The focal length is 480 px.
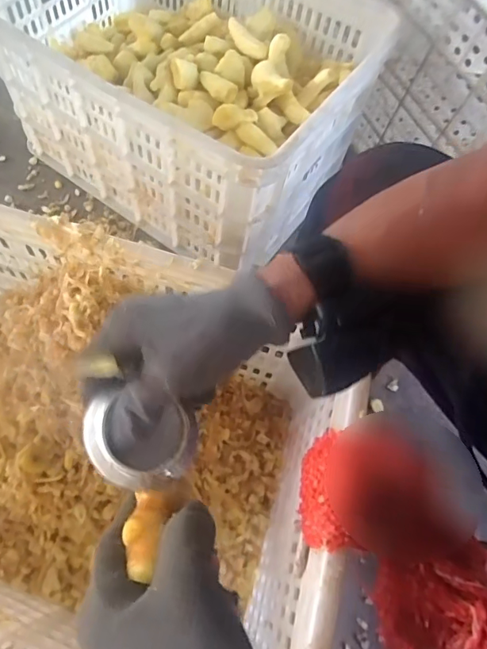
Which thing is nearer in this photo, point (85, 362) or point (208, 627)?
point (208, 627)

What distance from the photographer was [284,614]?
1.377 ft

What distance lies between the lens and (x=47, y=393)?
0.526m

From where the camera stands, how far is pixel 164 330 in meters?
0.249

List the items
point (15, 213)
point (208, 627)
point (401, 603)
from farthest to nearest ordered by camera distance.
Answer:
point (15, 213), point (401, 603), point (208, 627)

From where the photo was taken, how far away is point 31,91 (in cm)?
65.1

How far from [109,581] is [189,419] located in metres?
0.090

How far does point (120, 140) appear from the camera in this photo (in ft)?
2.048

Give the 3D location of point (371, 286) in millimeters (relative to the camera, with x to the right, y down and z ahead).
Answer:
(71, -23, 288)

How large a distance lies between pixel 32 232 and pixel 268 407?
383 mm

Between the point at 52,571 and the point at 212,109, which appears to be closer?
the point at 52,571

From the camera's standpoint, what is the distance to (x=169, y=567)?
8.51 inches

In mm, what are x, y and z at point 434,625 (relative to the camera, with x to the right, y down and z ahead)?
(133, 215, 389)

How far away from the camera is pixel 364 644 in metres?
0.603

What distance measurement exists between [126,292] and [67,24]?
56.1 cm

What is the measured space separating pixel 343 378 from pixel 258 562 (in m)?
0.411

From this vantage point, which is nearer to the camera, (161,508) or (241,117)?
(161,508)

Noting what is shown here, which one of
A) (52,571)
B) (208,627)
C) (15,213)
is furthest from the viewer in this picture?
(52,571)

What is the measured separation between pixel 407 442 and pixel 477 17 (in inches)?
20.37

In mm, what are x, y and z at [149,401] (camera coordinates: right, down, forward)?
(-51, 40, 254)

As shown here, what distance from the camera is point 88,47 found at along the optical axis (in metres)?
0.758

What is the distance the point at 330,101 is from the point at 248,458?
0.449 m

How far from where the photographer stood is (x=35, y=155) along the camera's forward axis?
0.822 metres
